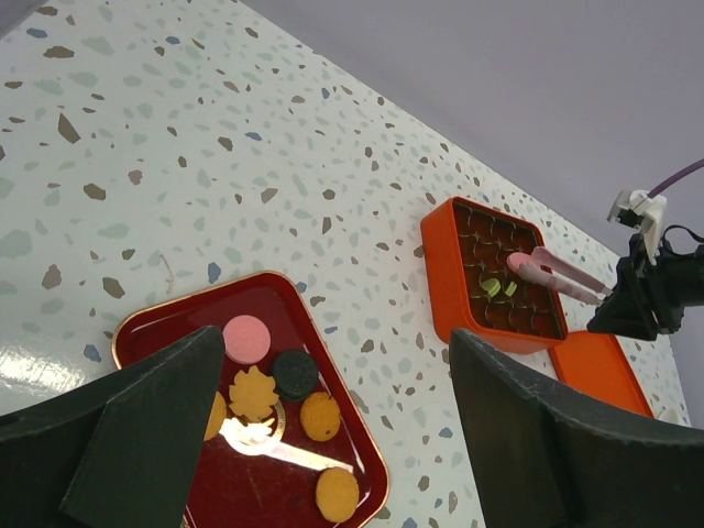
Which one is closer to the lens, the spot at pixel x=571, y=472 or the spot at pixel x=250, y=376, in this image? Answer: the spot at pixel x=571, y=472
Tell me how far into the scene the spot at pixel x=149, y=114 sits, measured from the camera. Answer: 0.436 m
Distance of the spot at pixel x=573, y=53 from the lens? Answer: 0.588 m
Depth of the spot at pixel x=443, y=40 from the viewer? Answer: 0.611 m
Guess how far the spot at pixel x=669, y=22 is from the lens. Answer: 0.536 m
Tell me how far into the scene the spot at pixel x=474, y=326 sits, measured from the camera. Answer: 0.478 m
